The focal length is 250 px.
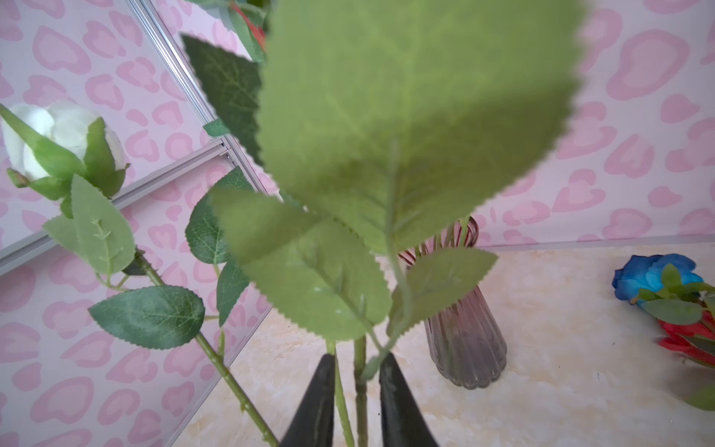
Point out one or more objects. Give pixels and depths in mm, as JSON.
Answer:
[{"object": "white rose", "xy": [62, 136], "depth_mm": 140}, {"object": "purple vase", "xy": [464, 340], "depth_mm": 297}]

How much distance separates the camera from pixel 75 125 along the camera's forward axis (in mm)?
146

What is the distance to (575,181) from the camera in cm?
41.3

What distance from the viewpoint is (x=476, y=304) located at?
0.947 ft

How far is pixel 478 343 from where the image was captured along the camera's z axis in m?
0.297

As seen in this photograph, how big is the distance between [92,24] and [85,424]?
714mm

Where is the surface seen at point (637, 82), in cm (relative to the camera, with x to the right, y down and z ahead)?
(36.8, -17.4, 32.5)

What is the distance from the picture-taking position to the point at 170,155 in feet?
1.938

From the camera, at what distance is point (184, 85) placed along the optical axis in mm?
610

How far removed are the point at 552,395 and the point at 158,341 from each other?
39.9 centimetres

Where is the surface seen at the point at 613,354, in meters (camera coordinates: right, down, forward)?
(0.314, 0.147, 0.302)

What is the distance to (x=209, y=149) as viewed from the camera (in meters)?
0.638

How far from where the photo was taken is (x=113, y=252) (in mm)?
131

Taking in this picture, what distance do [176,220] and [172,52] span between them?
36.7 cm

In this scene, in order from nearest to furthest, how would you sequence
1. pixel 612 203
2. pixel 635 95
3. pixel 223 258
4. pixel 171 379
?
pixel 223 258 < pixel 635 95 < pixel 612 203 < pixel 171 379

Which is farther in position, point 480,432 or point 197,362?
point 197,362

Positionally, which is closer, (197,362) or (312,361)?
(312,361)

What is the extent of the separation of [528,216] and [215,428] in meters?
0.690
